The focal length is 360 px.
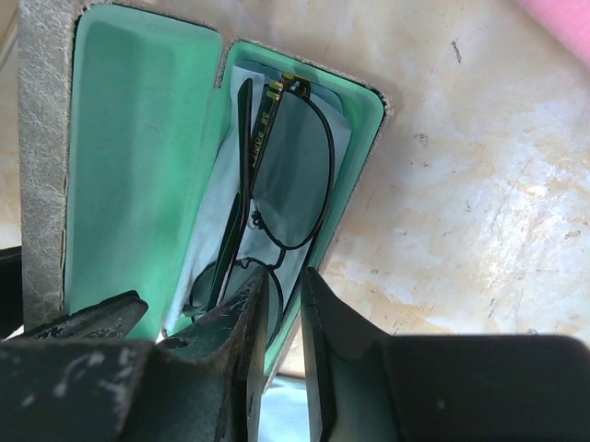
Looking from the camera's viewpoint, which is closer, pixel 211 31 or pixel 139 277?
pixel 211 31

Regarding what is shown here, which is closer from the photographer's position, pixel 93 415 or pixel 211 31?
pixel 93 415

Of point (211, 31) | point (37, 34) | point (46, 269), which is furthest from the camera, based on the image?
point (211, 31)

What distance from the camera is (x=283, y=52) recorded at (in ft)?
0.43

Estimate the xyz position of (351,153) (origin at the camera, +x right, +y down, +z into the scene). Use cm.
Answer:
(2.1, -2.7, 13.6)

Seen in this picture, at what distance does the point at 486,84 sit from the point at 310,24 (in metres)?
0.07

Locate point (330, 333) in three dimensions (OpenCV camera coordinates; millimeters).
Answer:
(8, 24, 80)

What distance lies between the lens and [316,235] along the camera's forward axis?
0.15 m

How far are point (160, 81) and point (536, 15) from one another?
0.12 metres

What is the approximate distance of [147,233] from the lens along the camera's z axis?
0.500ft

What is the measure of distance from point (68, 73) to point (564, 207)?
15.6 cm

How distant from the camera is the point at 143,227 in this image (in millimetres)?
149

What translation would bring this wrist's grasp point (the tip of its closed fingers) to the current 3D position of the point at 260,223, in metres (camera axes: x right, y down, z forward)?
(-0.011, -0.020, 0.001)

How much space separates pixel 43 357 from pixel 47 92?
0.07 m

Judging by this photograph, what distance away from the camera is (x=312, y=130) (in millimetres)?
131

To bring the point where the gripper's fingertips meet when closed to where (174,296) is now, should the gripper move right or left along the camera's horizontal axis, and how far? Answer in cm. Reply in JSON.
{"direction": "left", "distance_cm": 5.6}

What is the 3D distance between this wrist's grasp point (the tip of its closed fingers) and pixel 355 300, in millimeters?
40

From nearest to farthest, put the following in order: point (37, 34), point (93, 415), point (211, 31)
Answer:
point (93, 415) < point (37, 34) < point (211, 31)

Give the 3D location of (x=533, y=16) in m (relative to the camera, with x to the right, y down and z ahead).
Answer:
(0.075, -0.066, 0.113)

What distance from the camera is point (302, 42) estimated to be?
0.14 meters

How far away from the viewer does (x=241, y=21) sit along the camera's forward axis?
0.478 feet

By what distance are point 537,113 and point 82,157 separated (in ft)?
0.47

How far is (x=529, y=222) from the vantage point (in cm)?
13.2

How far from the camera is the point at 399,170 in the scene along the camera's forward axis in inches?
5.60

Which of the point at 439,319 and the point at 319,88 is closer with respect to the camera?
the point at 319,88

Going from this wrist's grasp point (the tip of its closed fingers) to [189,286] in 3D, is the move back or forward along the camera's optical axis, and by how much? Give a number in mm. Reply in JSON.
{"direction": "forward", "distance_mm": 27}

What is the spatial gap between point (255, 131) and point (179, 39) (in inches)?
1.50
